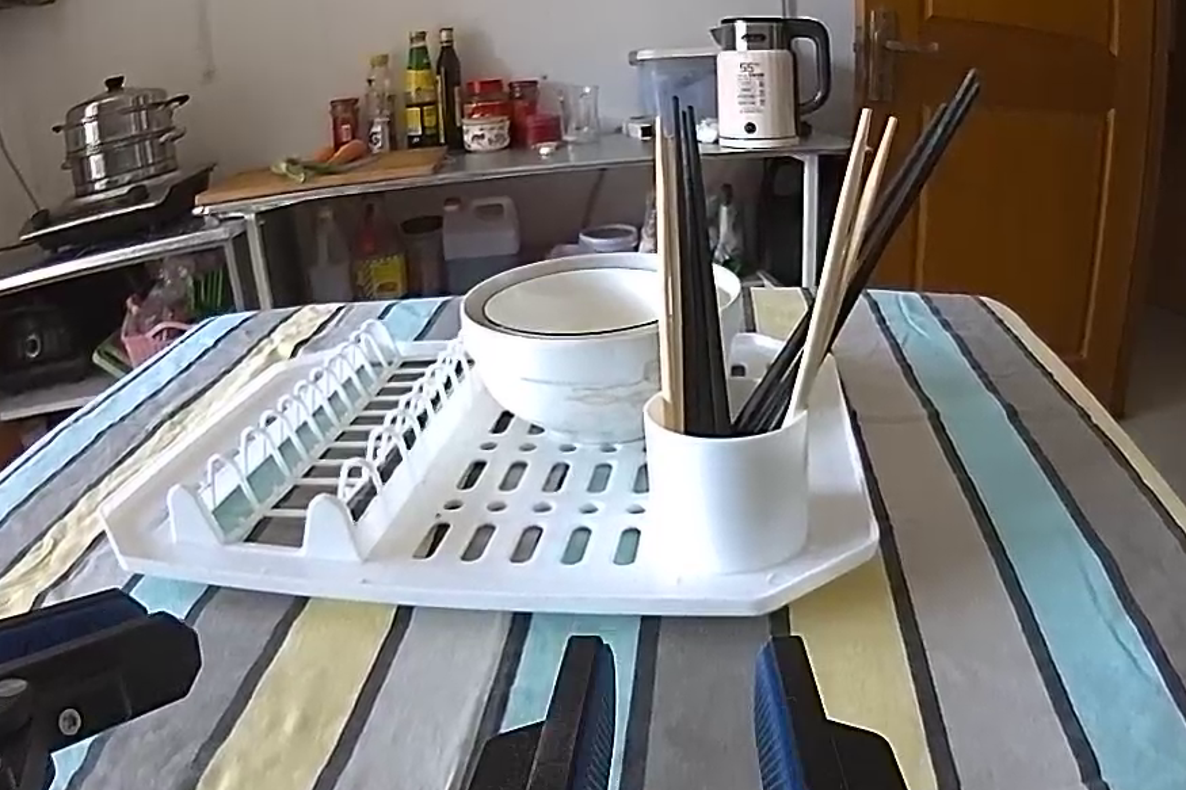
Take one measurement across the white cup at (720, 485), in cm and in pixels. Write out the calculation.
True span ≈ 6.4 cm
Opposite edges: (648, 487), (808, 483)
Apparent span = √((808 − 648)² + (487 − 483)²) = 160 px
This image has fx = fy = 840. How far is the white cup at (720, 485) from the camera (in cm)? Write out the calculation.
Distance = focal length × true span / apparent span = 840 × 6.4 / 160 = 33.6 cm
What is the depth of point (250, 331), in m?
0.677
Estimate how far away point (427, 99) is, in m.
1.587
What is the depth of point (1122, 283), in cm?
177.9
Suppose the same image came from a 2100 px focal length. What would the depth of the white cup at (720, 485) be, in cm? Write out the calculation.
Distance = focal length × true span / apparent span = 2100 × 6.4 / 160 = 84.0 cm
